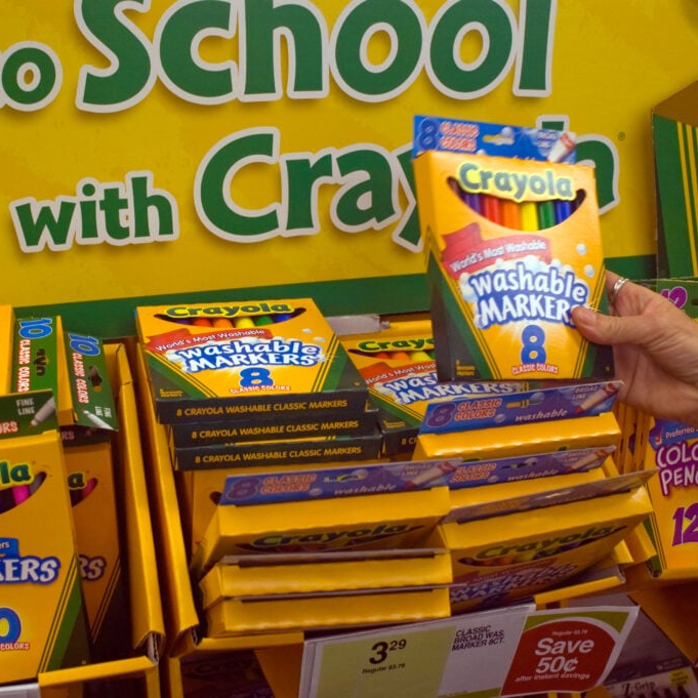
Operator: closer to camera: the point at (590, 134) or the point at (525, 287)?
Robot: the point at (525, 287)
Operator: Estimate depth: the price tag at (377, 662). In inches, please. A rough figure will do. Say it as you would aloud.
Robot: twenty-eight inches
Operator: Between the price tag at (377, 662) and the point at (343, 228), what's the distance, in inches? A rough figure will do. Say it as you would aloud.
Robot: thirteen inches
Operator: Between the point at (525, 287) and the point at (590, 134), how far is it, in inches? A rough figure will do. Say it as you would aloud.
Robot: nine inches
